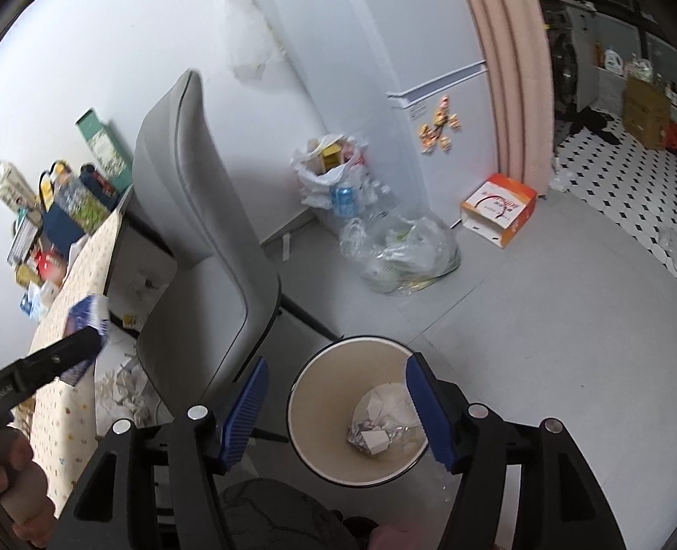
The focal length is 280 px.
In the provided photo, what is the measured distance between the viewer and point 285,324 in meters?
1.048

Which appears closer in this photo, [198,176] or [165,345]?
[198,176]

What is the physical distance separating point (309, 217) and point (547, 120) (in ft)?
3.739

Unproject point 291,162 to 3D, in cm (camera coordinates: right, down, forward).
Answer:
(-20.4, -49.1, 112.6)

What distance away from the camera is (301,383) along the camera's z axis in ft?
1.433

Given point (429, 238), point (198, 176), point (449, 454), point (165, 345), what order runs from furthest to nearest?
point (429, 238), point (165, 345), point (198, 176), point (449, 454)

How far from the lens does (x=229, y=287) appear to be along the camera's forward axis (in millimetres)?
617

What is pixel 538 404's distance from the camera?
557 mm

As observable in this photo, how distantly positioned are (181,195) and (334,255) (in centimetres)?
83.6

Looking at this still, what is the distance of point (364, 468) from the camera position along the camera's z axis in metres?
0.413

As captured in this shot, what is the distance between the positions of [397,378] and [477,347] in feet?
1.114

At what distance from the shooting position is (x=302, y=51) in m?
0.709

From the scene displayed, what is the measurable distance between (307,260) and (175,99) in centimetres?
92.9

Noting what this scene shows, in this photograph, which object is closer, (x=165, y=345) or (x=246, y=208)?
(x=165, y=345)

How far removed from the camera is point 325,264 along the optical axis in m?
1.164

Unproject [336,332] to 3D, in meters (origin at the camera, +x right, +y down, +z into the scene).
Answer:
(-0.006, 0.199, 0.954)

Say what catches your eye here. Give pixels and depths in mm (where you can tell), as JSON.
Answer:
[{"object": "white fridge", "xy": [427, 67], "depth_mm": 566}, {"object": "clear plastic bag", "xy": [404, 252]}, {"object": "waste bin", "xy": [309, 383], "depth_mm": 453}, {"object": "orange box", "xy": [499, 207], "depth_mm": 861}, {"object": "wrapper", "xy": [88, 327]}]

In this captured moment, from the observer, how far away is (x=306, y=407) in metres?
0.446
